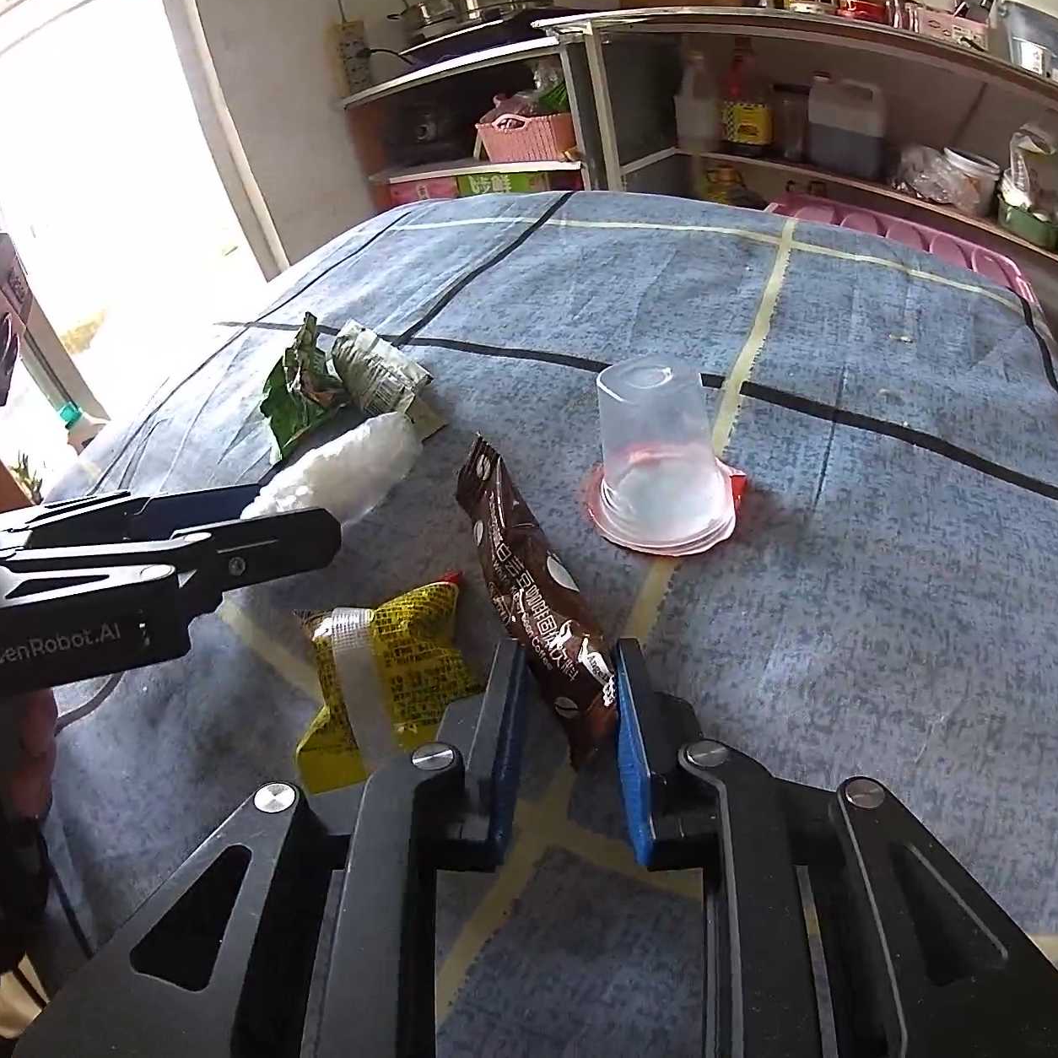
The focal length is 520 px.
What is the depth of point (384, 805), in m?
0.06
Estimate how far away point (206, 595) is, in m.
0.10
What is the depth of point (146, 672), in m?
0.14
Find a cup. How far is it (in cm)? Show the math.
Position in the image: (666, 488)
Endpoints: (644, 356), (672, 546)
Span in pixels = √((672 - 644)² + (546 - 356)²) = 192 px
Physical span ≈ 5.2 cm
Depth = focal length · physical span / span in pixels = 520 · 5.2 / 192 = 14.1 cm
